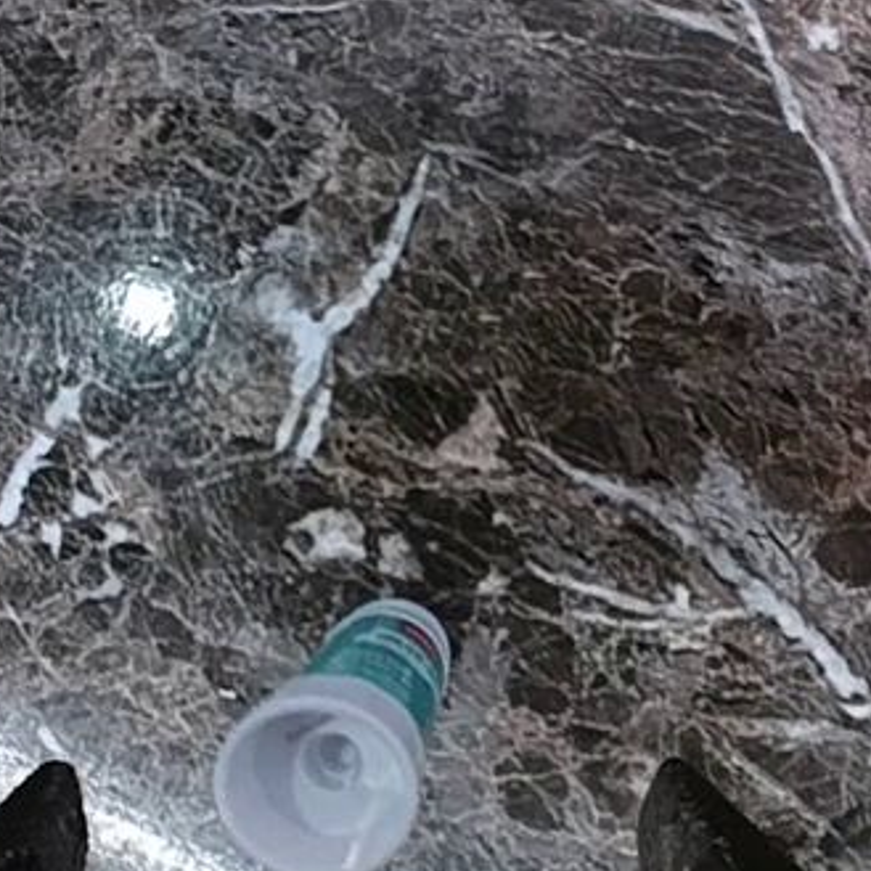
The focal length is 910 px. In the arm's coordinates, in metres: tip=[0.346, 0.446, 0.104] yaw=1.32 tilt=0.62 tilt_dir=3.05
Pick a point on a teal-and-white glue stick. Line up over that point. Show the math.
Teal-and-white glue stick: at (316, 779)
Going straight down, the gripper lands at: (363, 809)
Error right in the image ≈ -0.006 m
Error up in the image ≈ 0.003 m
Image right, in the arm's axes = (cos(yaw), sin(yaw)) = (cos(1.32), sin(1.32)) = (0.248, 0.969)
Image up, in the arm's axes = (-sin(yaw), cos(yaw)) = (-0.969, 0.248)
Move = error right · image right + error up · image up = -0.006 · (0.248, 0.969) + 0.003 · (-0.969, 0.248) = (-0.004, -0.005) m
Goal = tip + move = (0.346, 0.446) + (-0.004, -0.005) = (0.342, 0.441) m
Length of the move = √((-0.004)² + (-0.005)²) = 0.006 m
Lined up before moving (within 0.02 m)? 0.006 < 0.02, so yes
